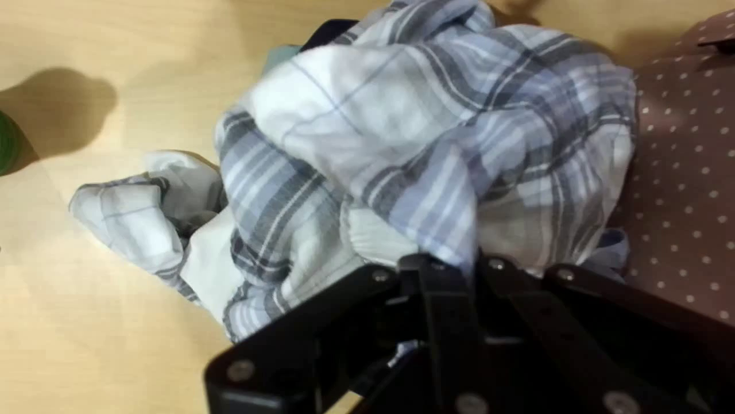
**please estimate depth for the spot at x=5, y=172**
36.6 cm

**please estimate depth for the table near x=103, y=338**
38.6 cm

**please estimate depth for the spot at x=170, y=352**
38.9 cm

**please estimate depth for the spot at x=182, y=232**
29.4 cm

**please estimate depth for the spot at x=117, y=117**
36.5 cm

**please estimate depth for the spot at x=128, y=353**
38.8 cm

